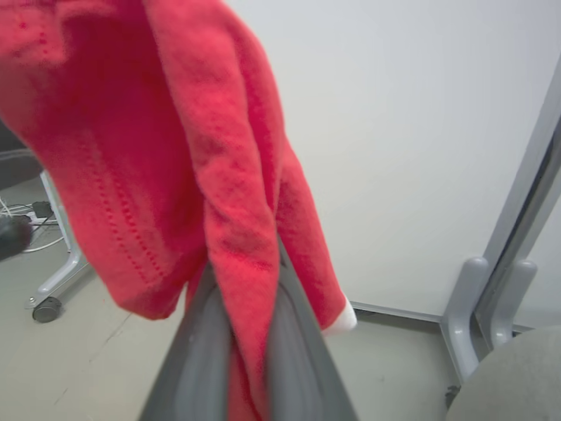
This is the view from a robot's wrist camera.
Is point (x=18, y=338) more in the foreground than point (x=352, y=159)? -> no
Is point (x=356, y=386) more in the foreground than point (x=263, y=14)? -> no
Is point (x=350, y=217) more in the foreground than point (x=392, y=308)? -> yes
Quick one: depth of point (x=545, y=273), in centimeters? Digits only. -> 54.5
